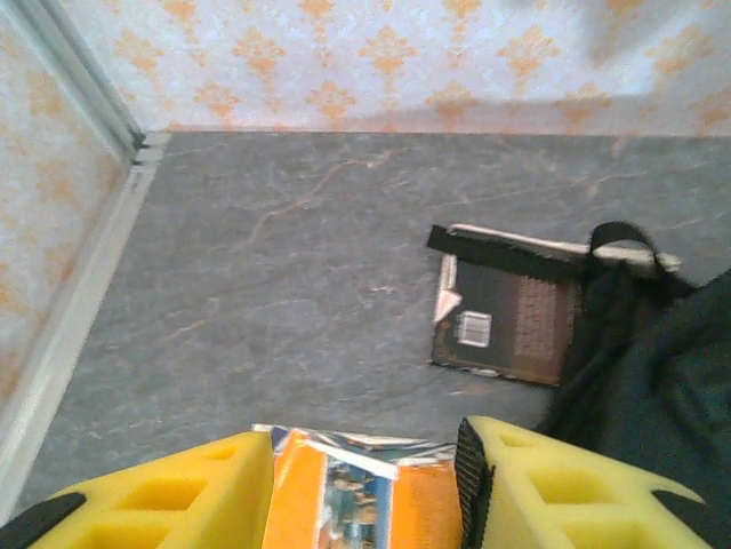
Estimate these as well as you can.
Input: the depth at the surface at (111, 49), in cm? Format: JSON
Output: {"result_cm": 50.7}
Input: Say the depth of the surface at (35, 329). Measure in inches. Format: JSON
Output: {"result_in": 19.5}
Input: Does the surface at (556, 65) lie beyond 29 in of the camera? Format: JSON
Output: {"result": false}
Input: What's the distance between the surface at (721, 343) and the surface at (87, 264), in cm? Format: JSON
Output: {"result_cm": 58.0}
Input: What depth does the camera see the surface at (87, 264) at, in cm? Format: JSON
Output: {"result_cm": 50.5}
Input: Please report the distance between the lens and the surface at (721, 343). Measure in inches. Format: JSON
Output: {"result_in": 10.5}
